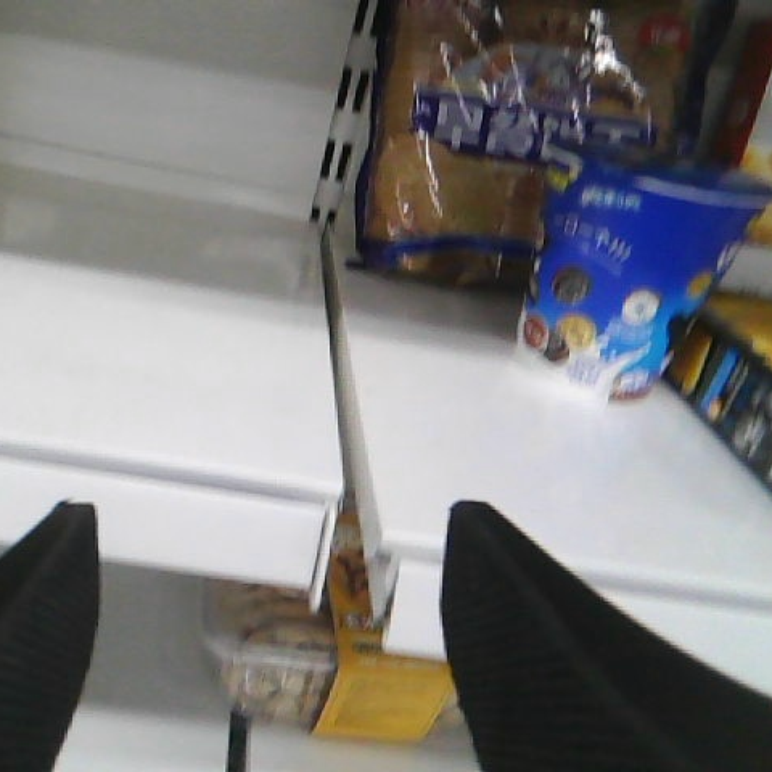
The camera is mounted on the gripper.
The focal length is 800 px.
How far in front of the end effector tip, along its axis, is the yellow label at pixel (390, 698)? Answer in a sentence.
Depth-wise, along the approach, the yellow label at pixel (390, 698) lies in front of the fingers by 27.8 centimeters.
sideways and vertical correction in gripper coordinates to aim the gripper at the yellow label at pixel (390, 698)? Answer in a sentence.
To center the yellow label at pixel (390, 698) on the tool axis, the gripper moves 7.4 centimeters right and 29.5 centimeters down.
